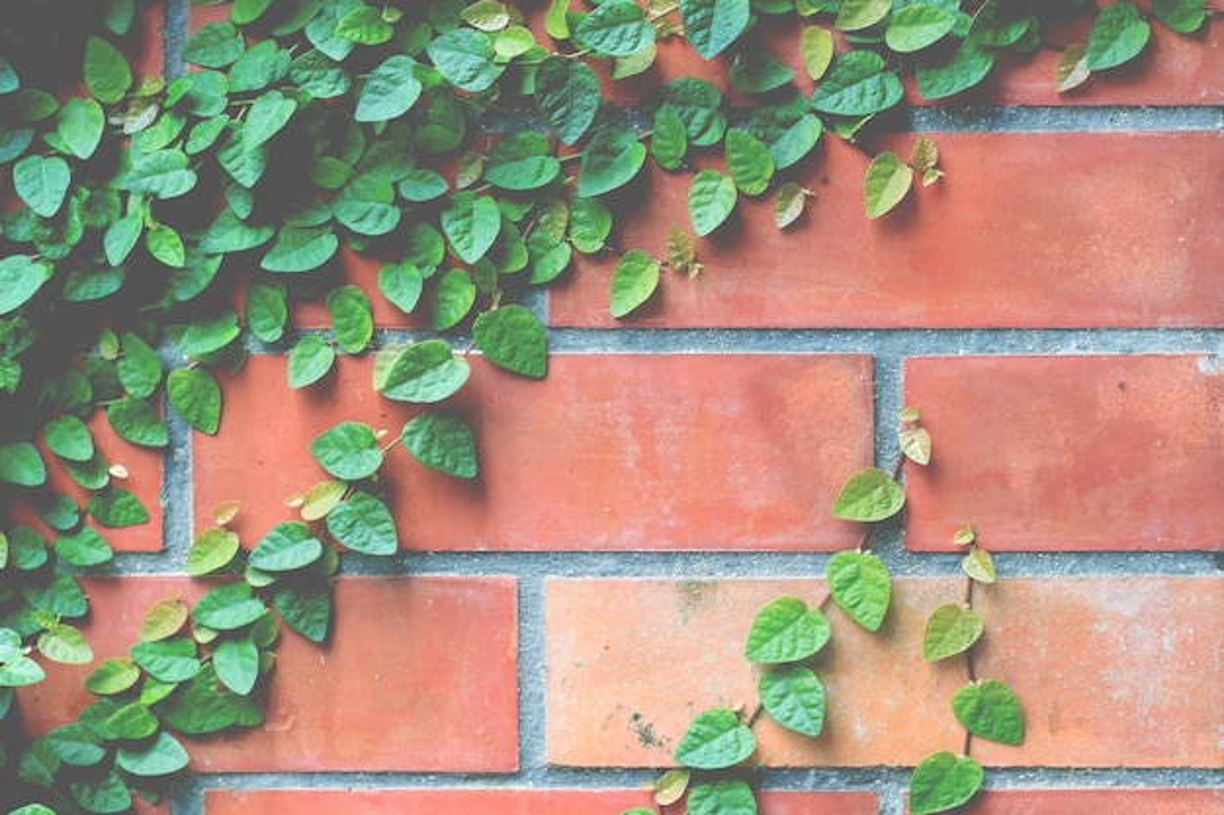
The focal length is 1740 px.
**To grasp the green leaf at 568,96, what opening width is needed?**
0.020m

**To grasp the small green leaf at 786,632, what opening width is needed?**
0.021m

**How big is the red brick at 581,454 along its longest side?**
0.221m

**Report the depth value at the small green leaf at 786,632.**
0.564m

